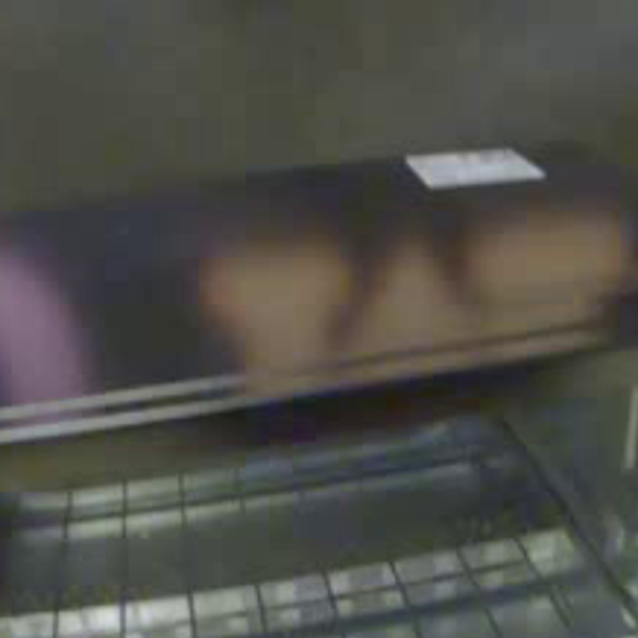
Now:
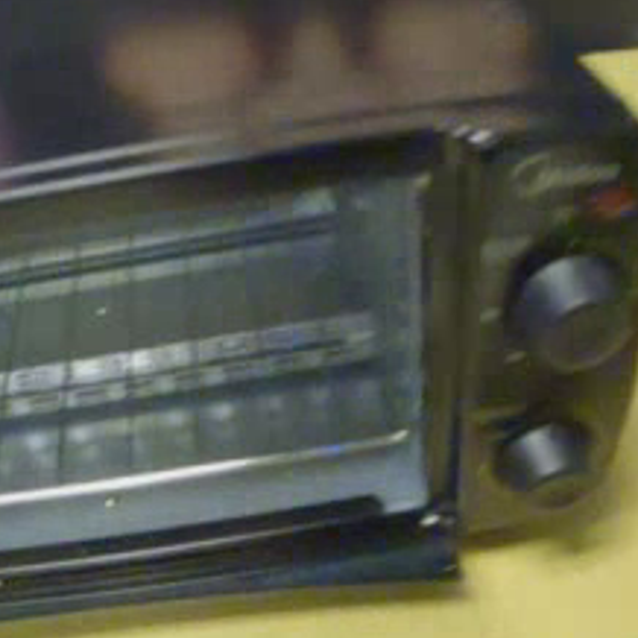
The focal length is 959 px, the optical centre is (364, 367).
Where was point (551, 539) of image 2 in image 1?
out of view
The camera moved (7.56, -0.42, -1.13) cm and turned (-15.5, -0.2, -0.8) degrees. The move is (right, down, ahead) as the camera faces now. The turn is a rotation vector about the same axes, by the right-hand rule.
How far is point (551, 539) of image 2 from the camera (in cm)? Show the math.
Same point in image 1: out of view, so can't triangulate
Depth ~ 36.1 cm
